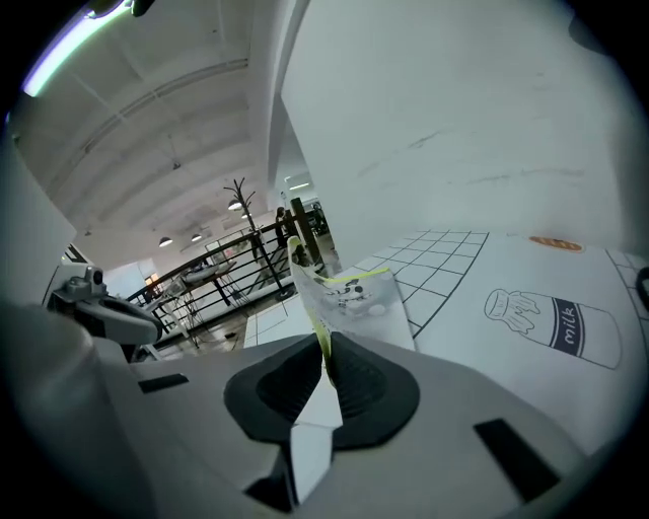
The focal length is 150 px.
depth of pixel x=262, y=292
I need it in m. 2.418 metres
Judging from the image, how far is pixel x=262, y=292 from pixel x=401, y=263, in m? 2.499 metres
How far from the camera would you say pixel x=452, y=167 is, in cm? 32.3 centimetres
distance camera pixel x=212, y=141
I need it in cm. 249.7 centimetres
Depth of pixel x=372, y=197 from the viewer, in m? 0.694 metres
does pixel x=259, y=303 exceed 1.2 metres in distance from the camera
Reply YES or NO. YES
